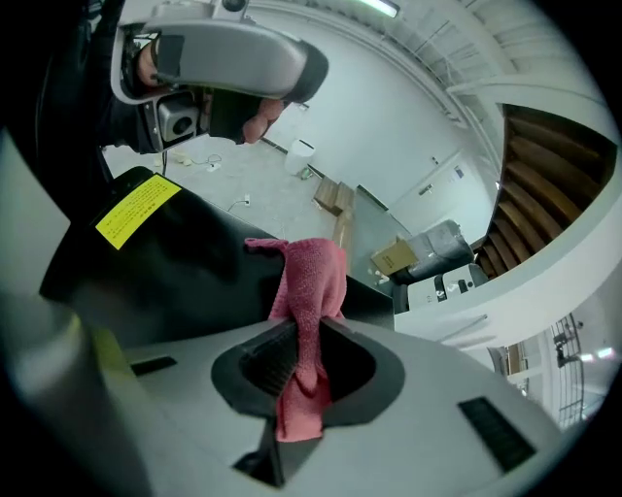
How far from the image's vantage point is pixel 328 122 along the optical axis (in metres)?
2.171

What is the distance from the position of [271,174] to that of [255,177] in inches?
12.82

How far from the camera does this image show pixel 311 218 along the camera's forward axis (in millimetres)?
2196

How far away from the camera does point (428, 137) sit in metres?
1.807

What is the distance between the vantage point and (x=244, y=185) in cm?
189.9

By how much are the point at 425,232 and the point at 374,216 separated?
108.8cm

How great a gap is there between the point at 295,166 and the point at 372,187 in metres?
1.664

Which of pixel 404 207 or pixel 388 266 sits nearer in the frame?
pixel 388 266

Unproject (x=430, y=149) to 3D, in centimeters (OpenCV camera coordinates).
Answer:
(220.1, -177.1, 193.3)

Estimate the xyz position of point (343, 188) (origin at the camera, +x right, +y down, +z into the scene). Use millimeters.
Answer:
(695, -1162, 2831)

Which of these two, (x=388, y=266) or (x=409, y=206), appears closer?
(x=388, y=266)

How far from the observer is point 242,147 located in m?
2.280

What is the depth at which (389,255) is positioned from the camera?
67.37 inches

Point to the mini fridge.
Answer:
[166, 261]

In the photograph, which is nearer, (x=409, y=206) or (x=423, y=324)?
(x=423, y=324)

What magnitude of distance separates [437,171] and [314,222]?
2686mm

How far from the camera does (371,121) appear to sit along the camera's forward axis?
196.1cm

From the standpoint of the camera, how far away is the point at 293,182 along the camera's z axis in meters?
2.422
